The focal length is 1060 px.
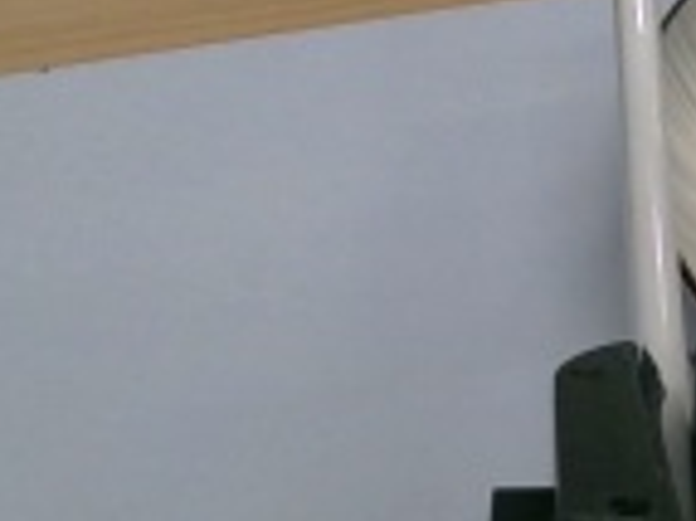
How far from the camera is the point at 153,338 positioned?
0.742 ft

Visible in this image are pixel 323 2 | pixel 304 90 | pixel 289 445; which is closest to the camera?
pixel 289 445

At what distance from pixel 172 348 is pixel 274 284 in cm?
2.5

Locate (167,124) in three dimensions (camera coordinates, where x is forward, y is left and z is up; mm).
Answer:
(269, 41, 31)

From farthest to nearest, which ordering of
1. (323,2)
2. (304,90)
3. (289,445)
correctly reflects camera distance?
(323,2)
(304,90)
(289,445)

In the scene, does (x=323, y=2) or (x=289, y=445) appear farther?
(x=323, y=2)

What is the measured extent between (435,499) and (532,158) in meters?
0.09

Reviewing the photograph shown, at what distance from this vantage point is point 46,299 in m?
0.24

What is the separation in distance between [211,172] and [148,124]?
24 mm

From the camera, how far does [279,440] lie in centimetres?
20.5

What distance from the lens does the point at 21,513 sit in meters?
0.20

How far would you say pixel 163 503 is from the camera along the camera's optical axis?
20.0 cm

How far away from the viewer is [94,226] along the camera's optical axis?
0.818 feet

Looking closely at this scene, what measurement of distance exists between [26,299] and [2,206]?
0.03 m

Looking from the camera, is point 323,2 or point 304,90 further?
point 323,2

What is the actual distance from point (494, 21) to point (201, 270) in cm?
10.3

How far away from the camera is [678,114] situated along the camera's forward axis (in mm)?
218

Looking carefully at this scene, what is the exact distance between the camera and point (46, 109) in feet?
0.91

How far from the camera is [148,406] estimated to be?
8.46 inches

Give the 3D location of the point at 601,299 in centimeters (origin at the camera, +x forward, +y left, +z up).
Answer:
(21.6, -5.3, -0.8)

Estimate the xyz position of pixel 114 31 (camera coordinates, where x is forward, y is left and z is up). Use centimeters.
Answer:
(32.9, 6.4, 6.4)
